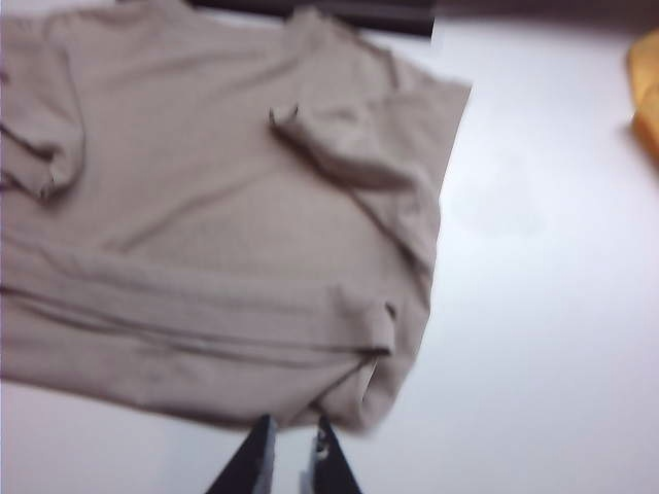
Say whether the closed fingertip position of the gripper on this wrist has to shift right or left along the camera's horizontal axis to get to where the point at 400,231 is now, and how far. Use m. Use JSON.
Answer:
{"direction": "right", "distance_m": 0.069}

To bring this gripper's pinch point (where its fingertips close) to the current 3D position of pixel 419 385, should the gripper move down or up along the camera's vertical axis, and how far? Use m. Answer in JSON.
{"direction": "down", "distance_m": 0.088}

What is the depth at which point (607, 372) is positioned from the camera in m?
0.417

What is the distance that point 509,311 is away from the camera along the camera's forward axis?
1.424 ft

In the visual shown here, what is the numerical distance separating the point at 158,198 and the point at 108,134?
94 millimetres

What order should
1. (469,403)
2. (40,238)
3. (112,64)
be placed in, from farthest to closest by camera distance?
(112,64), (40,238), (469,403)

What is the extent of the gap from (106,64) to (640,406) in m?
0.629

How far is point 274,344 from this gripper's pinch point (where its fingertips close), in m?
0.335

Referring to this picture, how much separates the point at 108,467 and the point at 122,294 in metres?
0.148

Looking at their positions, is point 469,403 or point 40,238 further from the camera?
point 40,238

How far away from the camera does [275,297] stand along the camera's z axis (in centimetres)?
43.0

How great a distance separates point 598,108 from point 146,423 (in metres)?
0.540

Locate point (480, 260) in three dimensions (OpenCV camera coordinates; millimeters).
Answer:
(138, 15, 448)

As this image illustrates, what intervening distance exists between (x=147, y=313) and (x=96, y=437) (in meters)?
0.116

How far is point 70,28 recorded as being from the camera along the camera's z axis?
532mm

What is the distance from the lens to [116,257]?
43.5cm

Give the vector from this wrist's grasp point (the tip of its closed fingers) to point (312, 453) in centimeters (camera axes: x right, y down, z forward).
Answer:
(-1.1, 14.2, 30.9)

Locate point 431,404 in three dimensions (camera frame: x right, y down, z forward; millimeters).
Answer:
(85, 141, 413)

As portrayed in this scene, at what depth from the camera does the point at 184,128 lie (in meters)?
0.494

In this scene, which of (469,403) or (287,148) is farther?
(287,148)

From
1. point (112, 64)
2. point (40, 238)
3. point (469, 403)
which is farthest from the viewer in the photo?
point (112, 64)

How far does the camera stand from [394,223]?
44.1cm

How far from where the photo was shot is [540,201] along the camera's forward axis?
1.524 ft

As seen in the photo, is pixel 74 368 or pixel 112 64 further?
pixel 112 64

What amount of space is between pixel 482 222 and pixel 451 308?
0.299ft

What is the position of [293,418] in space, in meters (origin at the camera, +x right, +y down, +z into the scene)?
(-0.036, 0.152, 0.411)

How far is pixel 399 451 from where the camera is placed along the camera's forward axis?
404 mm
